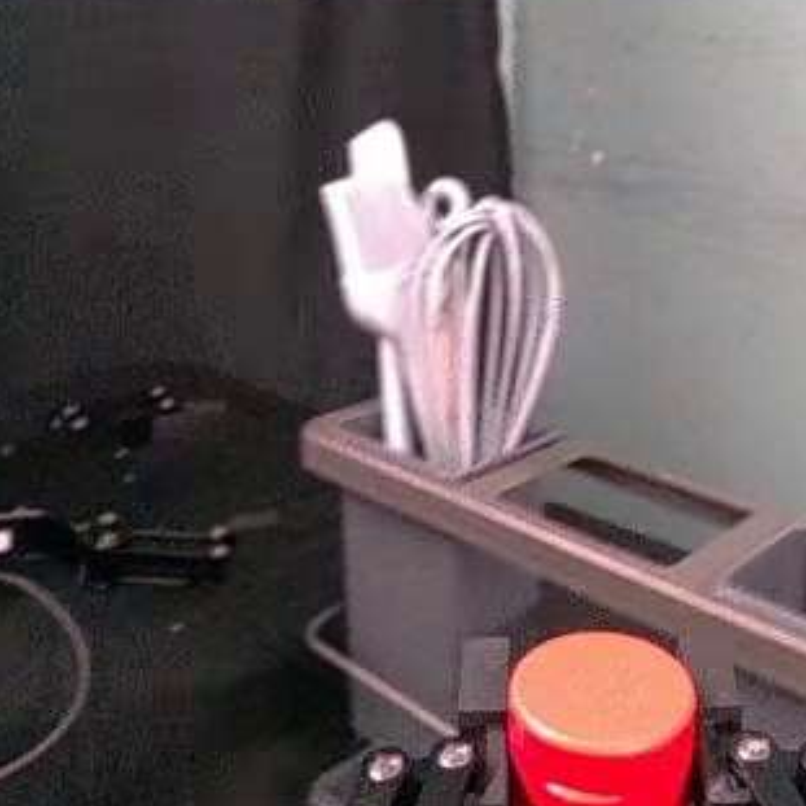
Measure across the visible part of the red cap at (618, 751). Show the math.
Actual span ≈ 2.5 cm
Opposite edges: (509, 751), (698, 751)
Apparent span = 698 - 509 = 189 px
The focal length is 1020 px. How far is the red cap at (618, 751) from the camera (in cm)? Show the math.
Distance = focal length · actual span / apparent span = 1020 · 2.5 / 189 = 13.5 cm
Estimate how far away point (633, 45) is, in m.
0.878
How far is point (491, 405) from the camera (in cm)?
34.5
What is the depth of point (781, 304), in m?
0.839
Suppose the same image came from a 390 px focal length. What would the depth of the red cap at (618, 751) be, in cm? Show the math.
Distance = focal length · actual span / apparent span = 390 · 2.5 / 189 = 5.2 cm
